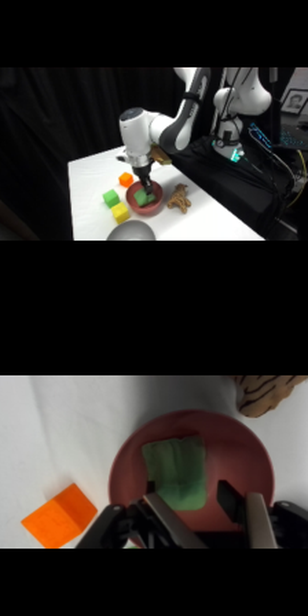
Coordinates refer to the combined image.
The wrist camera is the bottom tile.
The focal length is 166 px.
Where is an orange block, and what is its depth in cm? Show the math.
Pixel: (61, 517)
Opposite edges: (48, 502), (73, 536)
Size in pixels = sqrt((73 - 48)**2 + (536 - 502)**2) = 42 px
Actual size ~ 5.2 cm
Depth = focal length * actual size / size in pixels = 166 * 5.2 / 42 = 20.6 cm
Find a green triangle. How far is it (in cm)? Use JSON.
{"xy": [176, 473], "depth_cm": 19.1}
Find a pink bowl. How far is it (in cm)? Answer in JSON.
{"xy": [241, 453], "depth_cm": 19.4}
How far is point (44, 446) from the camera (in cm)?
23.1
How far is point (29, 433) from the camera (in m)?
0.228
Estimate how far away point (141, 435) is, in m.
0.175
